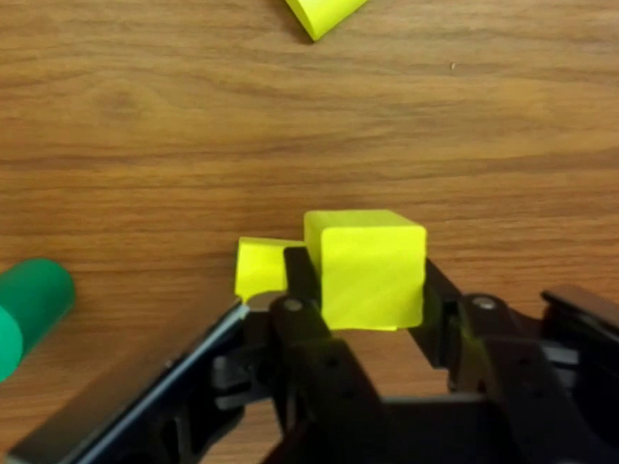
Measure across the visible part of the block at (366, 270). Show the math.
Physical size ≈ 3.1 cm
Opposite edges: (316, 270), (424, 270)
Size in pixels = 424 - 316 = 108 px
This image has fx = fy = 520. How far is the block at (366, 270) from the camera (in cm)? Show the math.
Distance = focal length × physical size / size in pixels = 520 × 3.1 / 108 = 14.9 cm
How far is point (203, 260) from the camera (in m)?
0.232
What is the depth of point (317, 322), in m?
0.119
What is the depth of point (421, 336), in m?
0.115
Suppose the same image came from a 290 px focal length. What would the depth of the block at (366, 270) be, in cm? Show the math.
Distance = focal length × physical size / size in pixels = 290 × 3.1 / 108 = 8.3 cm
